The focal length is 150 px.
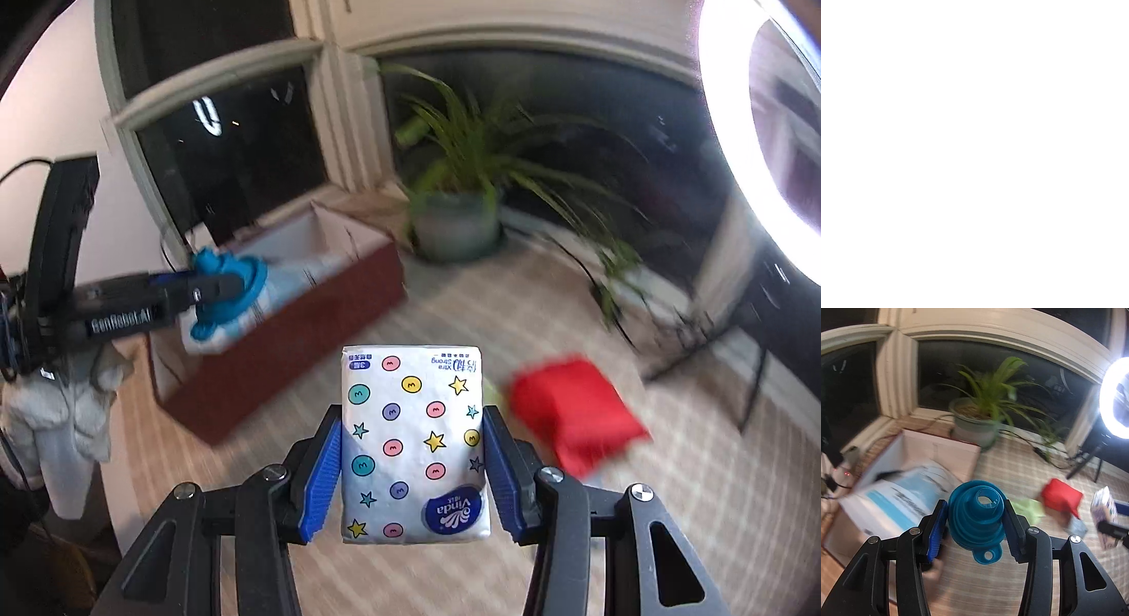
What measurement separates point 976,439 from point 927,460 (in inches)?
5.54

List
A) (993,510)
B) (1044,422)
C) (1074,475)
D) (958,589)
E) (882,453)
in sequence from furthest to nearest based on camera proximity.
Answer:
(1074,475) > (1044,422) > (882,453) > (958,589) > (993,510)

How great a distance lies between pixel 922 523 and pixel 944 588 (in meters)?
0.199

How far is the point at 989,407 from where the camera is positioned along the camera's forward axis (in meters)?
0.374

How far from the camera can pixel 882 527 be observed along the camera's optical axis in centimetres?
14.8

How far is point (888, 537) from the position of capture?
0.470ft

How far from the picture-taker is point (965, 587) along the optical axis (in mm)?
181

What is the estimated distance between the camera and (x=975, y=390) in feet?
1.169

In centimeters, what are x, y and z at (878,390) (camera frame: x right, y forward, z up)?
(-34.7, 39.6, 26.3)

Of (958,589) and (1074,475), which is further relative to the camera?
(1074,475)

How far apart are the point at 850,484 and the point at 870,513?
193 mm

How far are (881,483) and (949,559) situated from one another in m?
0.178

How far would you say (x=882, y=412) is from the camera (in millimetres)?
462

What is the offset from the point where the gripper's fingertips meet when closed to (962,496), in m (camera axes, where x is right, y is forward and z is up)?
(-0.009, -0.019, 0.011)

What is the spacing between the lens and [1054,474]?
1.373 ft

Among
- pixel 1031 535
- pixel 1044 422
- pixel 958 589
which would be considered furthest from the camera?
pixel 1044 422

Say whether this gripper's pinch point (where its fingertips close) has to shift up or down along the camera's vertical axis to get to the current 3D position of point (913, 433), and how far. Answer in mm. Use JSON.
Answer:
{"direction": "up", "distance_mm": 104}

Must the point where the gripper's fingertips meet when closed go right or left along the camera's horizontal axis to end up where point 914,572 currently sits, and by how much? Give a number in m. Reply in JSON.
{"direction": "left", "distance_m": 0.025}

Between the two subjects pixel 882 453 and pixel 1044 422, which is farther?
pixel 1044 422

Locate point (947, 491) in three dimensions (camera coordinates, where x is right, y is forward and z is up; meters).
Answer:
(-0.053, 0.271, -0.056)

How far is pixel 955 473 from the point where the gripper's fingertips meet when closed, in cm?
23.8

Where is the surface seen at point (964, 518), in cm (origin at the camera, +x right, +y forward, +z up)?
(-0.8, 10.3, -4.3)

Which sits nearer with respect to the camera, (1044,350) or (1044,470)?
(1044,350)

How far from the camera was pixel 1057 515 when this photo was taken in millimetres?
311

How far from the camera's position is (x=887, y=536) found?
14.3cm

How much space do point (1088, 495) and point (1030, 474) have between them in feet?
0.779

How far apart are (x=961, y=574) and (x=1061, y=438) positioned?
58.3 centimetres
